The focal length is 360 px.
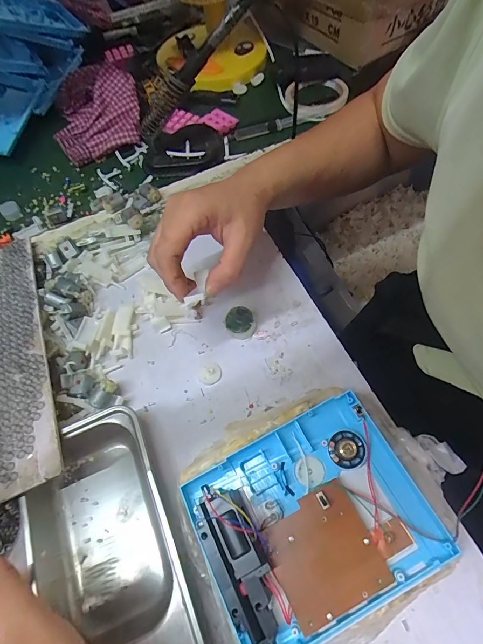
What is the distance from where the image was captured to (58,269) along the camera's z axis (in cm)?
43.8

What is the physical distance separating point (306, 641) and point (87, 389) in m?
0.273

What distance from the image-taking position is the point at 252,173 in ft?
1.046

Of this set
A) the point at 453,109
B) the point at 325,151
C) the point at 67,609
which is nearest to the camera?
the point at 453,109

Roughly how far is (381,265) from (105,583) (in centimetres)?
96.6

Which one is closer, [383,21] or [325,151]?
[325,151]

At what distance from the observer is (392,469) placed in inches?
11.08

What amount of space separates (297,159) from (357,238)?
75.6cm

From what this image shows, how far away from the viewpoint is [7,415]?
1.055ft

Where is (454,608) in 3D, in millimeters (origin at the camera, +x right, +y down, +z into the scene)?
(161, 217, 271)

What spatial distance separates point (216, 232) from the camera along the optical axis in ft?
0.956

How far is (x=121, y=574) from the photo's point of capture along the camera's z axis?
29.5 cm

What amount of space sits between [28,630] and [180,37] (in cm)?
81.7

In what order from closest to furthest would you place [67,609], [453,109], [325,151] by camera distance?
[453,109], [67,609], [325,151]

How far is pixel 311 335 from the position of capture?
385mm

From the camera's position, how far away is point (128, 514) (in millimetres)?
317

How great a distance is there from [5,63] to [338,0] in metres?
0.540

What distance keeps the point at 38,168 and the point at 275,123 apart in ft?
1.197

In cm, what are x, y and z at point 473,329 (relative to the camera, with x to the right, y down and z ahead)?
(16.7, 0.6, 25.8)

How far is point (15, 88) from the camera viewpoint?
591 mm

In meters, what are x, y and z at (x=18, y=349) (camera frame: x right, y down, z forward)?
(-0.222, 0.027, 0.355)

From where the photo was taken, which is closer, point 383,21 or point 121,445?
point 121,445

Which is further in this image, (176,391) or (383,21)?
(383,21)
